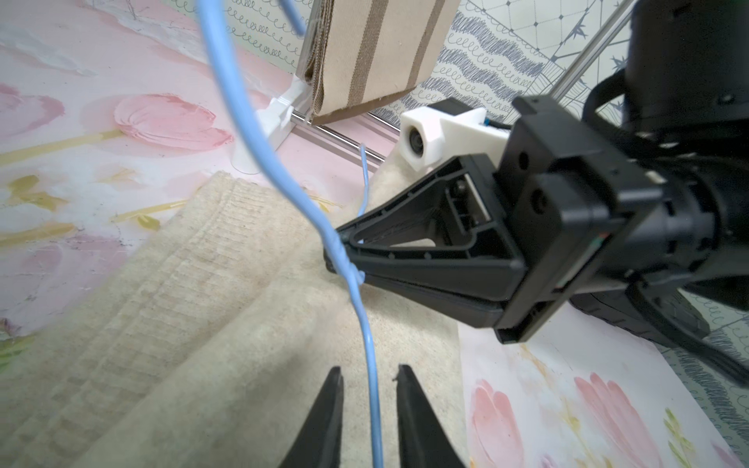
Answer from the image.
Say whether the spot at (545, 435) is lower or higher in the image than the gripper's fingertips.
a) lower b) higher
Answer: a)
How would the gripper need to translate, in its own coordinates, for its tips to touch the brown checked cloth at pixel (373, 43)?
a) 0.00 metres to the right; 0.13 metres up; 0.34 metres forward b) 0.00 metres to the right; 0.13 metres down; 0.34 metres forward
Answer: a)
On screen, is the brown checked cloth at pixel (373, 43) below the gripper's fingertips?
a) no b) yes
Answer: a)
